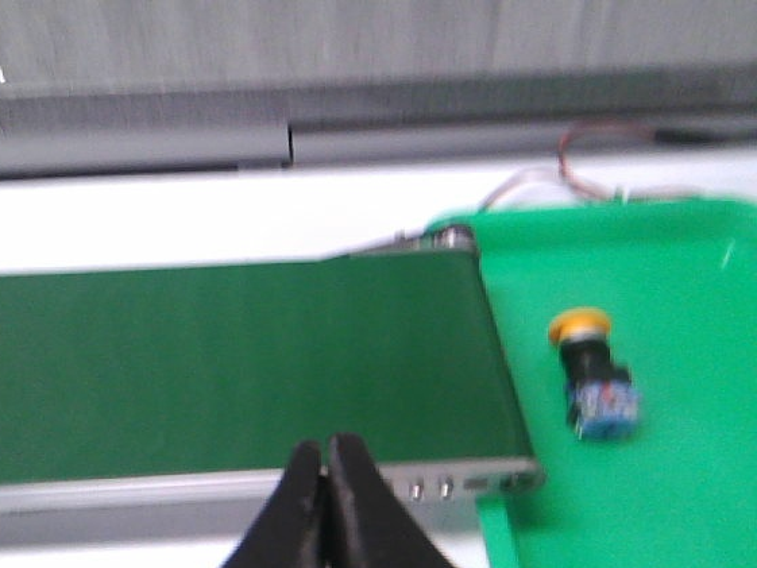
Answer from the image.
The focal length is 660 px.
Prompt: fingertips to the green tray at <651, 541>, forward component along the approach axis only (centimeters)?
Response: ~18.3 cm

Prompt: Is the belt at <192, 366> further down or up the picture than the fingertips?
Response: up

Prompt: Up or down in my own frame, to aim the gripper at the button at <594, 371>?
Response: down

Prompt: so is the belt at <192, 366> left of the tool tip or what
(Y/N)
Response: Y

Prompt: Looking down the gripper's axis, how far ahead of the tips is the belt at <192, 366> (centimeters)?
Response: ~21.7 cm

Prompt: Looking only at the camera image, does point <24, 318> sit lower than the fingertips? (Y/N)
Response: N

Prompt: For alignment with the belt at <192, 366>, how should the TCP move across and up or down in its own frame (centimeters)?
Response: 7.2 cm to the left / 8.0 cm down

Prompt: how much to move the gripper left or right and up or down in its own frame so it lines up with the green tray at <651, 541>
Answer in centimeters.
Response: 16.4 cm to the right / 16.1 cm down

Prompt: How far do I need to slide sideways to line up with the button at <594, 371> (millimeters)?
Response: 150 mm to the right

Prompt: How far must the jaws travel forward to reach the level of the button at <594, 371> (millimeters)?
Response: ~246 mm

